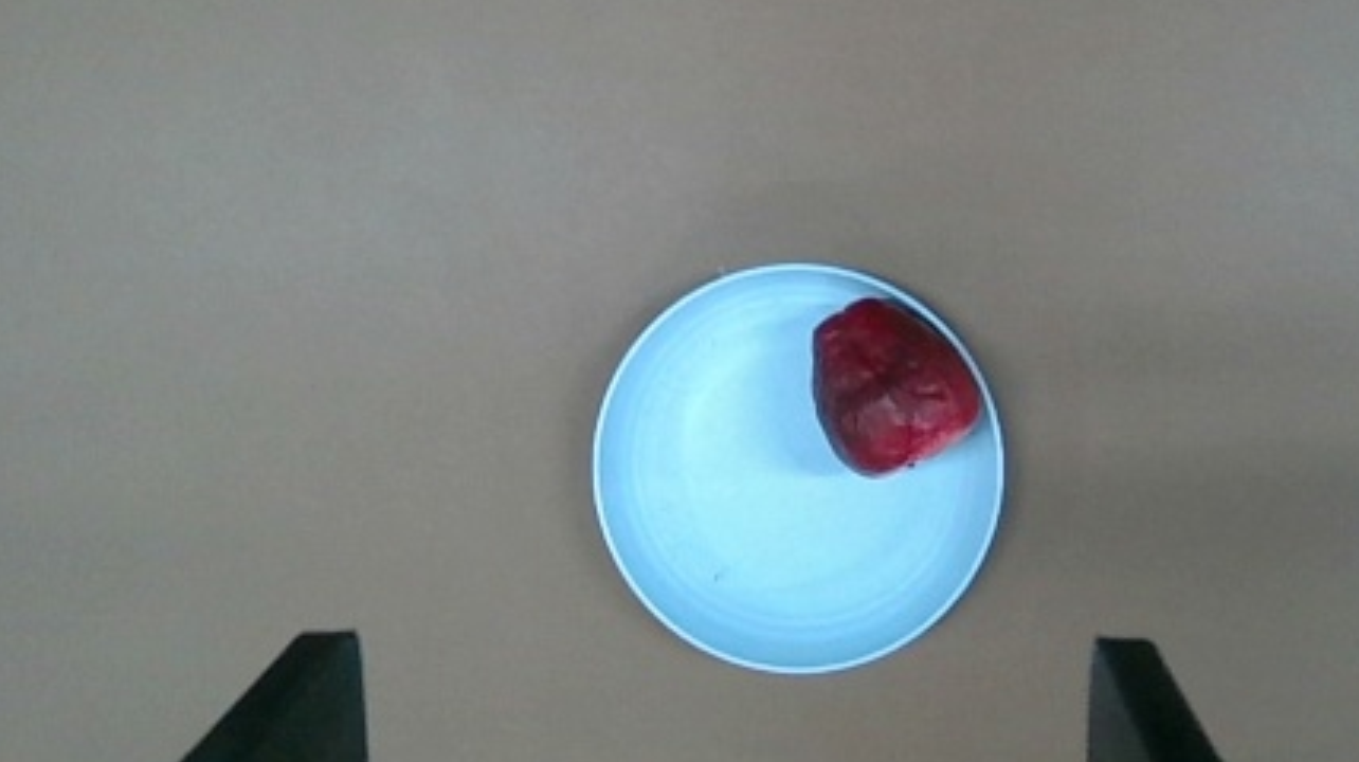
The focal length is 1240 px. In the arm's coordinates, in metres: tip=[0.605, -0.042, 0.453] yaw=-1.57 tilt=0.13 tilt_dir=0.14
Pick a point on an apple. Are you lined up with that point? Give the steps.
Apple: pixel (890, 385)
Where the gripper would land: (802, 402)
Error right in the picture ≈ 0.040 m
Error up in the picture ≈ 0.014 m
Picture right, in the arm's axes = (cos(yaw), sin(yaw)) = (cos(-1.57), sin(-1.57)) = (0.001, -1.000)
Picture up, in the arm's axes = (-sin(yaw), cos(yaw)) = (1.000, 0.001)
Move = error right × picture right + error up × picture up = 0.040 × (0.001, -1.000) + 0.014 × (1.000, 0.001) = (0.014, -0.040) m
New position = tip + move = (0.605, -0.042) + (0.014, -0.040) = (0.619, -0.082) m
Length of the move = √(0.014² + (-0.040)²) = 0.042 m
Lined up (within 0.02 m)? 0.042 ≥ 0.02, so no
